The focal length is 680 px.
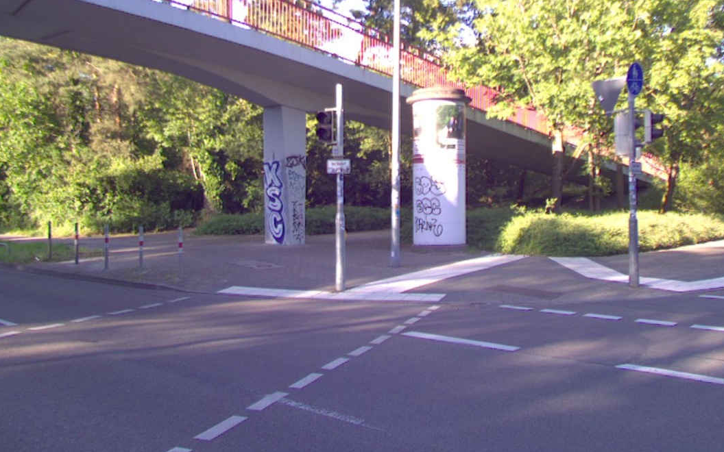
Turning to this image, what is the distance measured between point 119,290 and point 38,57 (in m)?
18.0

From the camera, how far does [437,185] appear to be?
55.9 ft

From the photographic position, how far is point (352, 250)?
18298 mm

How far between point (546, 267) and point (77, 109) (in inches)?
858

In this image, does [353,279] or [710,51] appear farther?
[710,51]

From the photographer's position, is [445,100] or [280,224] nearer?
[445,100]

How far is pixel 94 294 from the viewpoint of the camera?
39.4ft

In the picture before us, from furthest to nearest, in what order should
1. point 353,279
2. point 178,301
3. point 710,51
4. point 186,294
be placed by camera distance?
point 710,51
point 353,279
point 186,294
point 178,301

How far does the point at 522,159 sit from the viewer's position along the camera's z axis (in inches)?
1190

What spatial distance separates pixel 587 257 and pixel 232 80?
32.5 ft

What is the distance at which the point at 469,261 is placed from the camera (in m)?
16.0

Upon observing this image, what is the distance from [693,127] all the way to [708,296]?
1319 cm

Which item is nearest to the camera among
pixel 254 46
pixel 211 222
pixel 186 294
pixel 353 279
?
pixel 186 294

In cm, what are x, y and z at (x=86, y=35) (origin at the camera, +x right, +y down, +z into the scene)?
(-586, -394, 1426)

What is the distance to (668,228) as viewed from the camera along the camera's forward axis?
20.2m

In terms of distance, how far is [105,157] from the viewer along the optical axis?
2747 centimetres

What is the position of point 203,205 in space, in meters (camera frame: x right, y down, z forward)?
(-6.78, -0.85, 29.32)

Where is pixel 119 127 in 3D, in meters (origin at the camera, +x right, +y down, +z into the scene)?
(-10.33, -4.11, 28.85)

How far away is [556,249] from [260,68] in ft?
28.4

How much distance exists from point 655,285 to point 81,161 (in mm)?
21741

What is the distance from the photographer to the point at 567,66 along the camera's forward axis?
17986 mm

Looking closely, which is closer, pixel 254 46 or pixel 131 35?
pixel 131 35

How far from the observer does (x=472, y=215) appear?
792 inches
